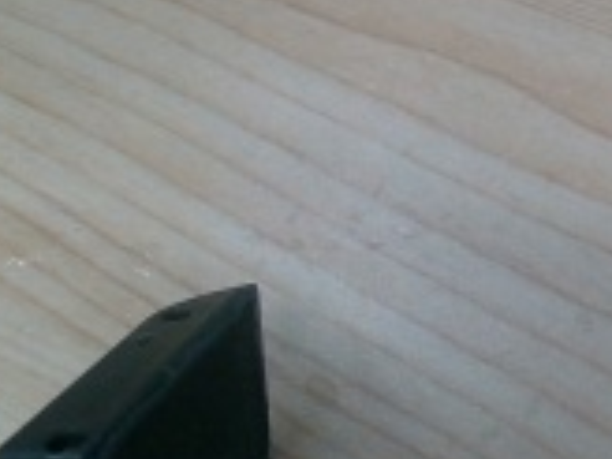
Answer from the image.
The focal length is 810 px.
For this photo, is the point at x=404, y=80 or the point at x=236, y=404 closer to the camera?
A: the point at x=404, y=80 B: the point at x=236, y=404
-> B
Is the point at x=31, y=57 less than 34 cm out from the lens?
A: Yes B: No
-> A
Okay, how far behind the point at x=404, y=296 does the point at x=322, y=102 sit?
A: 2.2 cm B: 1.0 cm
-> A
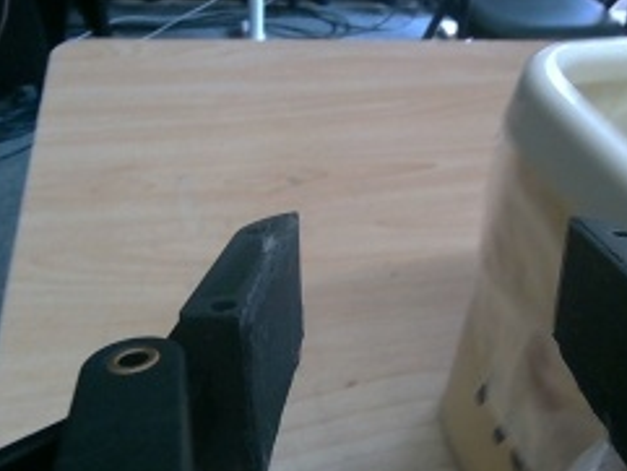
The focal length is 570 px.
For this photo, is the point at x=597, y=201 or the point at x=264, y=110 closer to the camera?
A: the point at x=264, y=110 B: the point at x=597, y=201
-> B
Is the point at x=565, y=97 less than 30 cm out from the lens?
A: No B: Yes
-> B
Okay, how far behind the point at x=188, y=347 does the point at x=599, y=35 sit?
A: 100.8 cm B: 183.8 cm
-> A
